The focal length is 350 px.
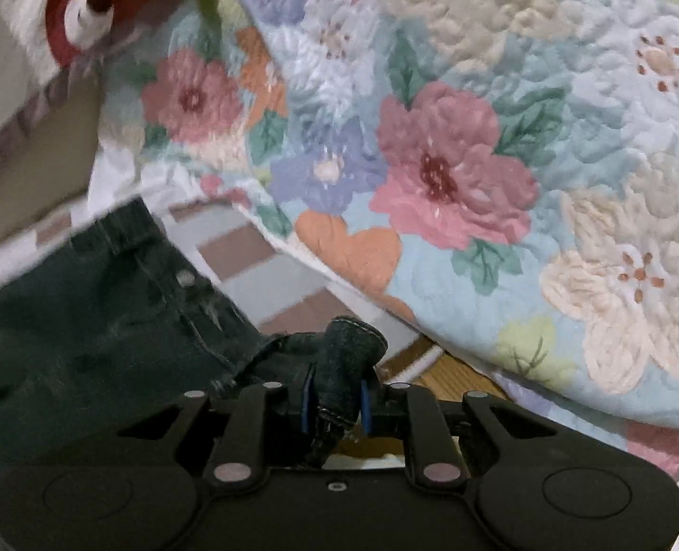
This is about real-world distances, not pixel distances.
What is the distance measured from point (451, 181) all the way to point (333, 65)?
21.3 cm

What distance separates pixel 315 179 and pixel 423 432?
33.8 cm

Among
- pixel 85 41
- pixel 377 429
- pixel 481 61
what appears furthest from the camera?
pixel 85 41

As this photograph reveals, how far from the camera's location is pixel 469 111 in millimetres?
231

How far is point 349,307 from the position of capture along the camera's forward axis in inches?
11.56

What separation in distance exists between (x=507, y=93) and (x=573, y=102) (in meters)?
0.049

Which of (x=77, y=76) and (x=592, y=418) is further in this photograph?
(x=77, y=76)

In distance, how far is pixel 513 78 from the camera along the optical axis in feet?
0.656

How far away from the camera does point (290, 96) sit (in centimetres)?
38.2

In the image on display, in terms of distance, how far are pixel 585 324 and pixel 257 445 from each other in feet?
0.716

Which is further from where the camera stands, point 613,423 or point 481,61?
point 481,61

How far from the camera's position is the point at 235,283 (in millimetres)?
314

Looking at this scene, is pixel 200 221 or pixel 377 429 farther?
pixel 200 221

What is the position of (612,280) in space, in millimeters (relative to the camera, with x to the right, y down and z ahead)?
(183, 1, 188)

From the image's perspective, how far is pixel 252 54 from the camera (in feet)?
1.500

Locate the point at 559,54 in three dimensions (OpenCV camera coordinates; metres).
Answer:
(0.149, -0.152, 0.173)

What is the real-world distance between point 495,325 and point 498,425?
16.1cm

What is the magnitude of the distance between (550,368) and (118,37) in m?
0.617

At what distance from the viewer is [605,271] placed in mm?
193

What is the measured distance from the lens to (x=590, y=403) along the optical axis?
0.568 feet

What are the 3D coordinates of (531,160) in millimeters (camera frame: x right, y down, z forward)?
(135, -82, 217)

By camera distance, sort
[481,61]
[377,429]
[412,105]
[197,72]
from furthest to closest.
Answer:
[197,72], [412,105], [481,61], [377,429]

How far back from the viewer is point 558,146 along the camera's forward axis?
20.1 centimetres
